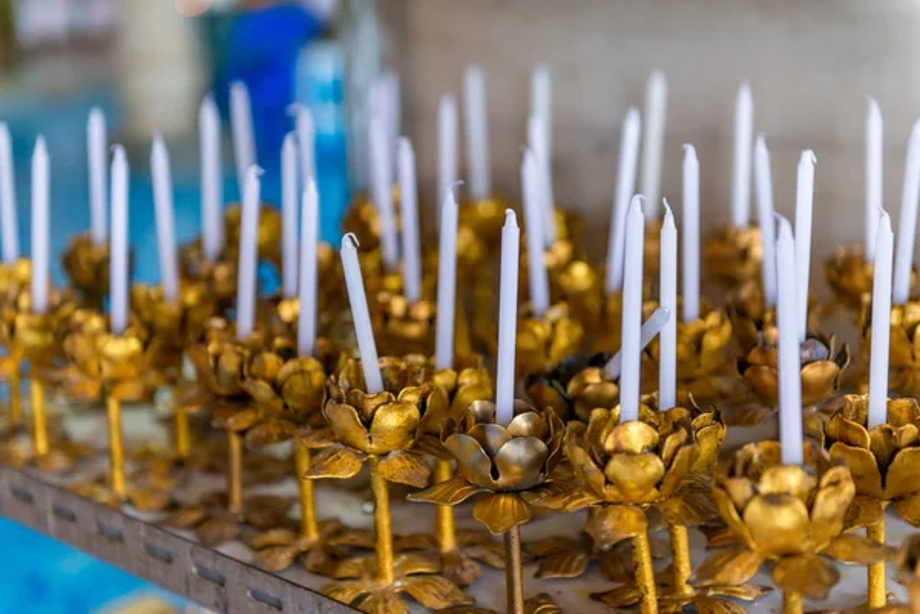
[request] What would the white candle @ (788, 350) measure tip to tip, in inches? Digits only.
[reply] 5.1
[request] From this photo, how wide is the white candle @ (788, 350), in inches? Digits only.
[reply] 0.4
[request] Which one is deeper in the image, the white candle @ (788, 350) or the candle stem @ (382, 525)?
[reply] candle stem
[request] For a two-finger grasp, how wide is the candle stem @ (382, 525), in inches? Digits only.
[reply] 0.4
